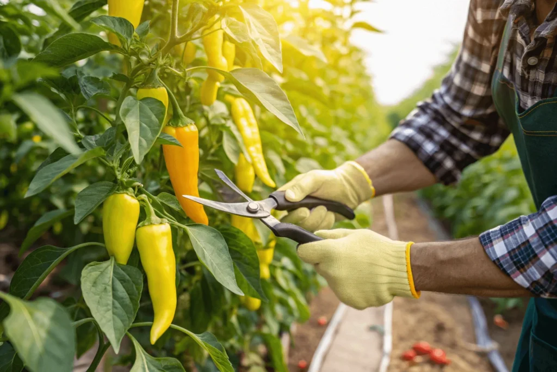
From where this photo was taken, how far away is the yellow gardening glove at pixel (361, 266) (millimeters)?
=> 863 mm
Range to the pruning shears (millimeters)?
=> 939 mm
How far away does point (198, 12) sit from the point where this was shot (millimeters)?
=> 765 mm
